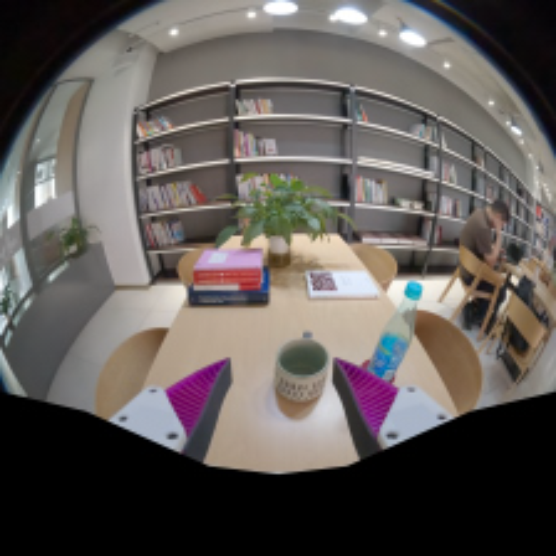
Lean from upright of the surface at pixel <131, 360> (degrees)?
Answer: 21
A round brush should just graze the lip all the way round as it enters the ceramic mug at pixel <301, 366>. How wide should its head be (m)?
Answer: 0.09
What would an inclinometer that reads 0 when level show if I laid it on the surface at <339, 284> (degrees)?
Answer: 1
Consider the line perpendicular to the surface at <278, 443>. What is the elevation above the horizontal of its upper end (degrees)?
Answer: 90
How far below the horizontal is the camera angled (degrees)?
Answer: 29
